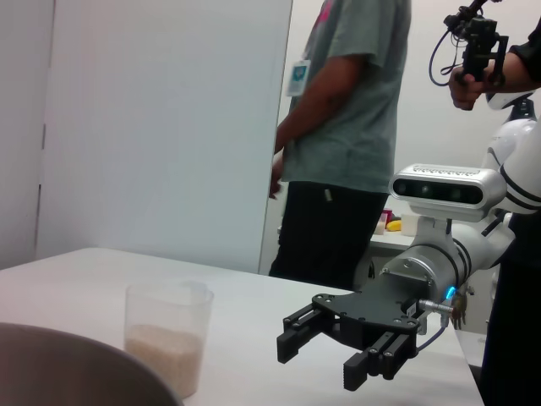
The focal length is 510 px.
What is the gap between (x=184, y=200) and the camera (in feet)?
2.79

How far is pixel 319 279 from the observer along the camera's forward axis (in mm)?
1044

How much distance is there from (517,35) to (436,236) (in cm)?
185.7

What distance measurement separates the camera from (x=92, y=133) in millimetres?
856

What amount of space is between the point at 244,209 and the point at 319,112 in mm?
278

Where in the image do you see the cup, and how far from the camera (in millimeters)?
(166, 339), 367 millimeters

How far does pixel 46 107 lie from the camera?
85.7 cm

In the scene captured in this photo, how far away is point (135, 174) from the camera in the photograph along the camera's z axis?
0.86 metres

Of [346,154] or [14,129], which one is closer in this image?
[14,129]

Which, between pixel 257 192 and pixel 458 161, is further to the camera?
pixel 458 161

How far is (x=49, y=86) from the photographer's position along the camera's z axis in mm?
854

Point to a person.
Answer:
[342, 136]

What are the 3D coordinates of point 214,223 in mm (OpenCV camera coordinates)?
(-83, 31, 849)

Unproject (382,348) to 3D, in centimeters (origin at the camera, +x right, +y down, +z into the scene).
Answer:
(7.0, 8.6, 31.0)

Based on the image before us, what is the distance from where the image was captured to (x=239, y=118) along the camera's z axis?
82.3 centimetres

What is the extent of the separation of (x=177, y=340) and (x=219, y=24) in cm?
58.2

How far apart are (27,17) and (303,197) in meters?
0.57

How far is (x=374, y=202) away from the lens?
102.8 cm

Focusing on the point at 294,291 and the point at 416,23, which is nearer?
the point at 294,291
